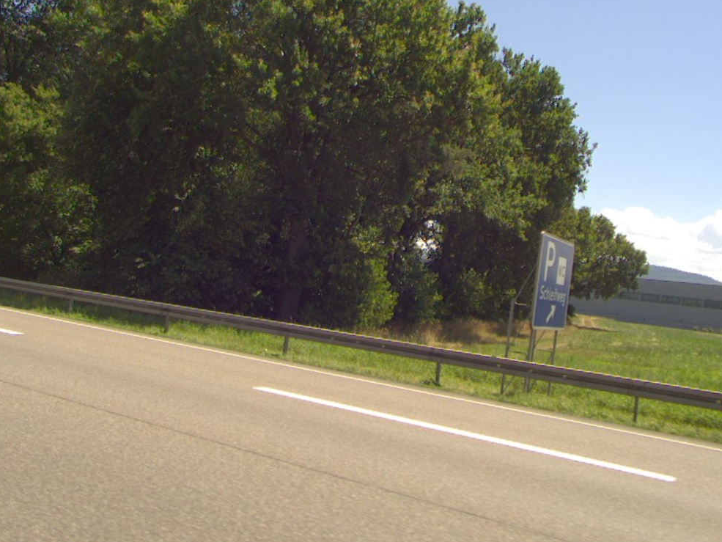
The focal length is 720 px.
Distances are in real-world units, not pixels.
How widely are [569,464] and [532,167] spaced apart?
4225cm

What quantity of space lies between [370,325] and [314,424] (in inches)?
960

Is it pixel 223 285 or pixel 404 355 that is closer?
pixel 404 355

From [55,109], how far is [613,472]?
90.8ft

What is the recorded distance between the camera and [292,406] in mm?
9744

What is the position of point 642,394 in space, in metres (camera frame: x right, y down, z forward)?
(5.12, 2.19, 13.32)

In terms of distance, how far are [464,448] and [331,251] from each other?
857 inches

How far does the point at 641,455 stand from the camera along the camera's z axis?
31.9ft

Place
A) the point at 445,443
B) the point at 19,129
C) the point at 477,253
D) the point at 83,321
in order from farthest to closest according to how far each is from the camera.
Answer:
the point at 477,253 > the point at 19,129 > the point at 83,321 > the point at 445,443

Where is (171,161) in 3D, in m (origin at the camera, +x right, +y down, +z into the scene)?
(-7.39, -4.08, 28.08)

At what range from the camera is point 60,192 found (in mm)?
33924

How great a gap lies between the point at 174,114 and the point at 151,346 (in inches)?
474

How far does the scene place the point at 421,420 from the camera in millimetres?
10042

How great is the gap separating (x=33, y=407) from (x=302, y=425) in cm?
293

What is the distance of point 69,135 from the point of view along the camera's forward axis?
27509 millimetres

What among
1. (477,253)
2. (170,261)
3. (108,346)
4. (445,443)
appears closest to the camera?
(445,443)

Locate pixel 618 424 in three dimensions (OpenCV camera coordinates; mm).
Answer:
(4579, 2636, 12981)

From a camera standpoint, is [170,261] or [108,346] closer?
[108,346]

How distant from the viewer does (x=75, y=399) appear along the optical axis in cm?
808

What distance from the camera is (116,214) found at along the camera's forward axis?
28548 millimetres

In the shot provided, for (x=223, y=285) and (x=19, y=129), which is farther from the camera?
(x=19, y=129)

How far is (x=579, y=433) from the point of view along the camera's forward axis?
36.1ft

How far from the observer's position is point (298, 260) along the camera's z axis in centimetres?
2952
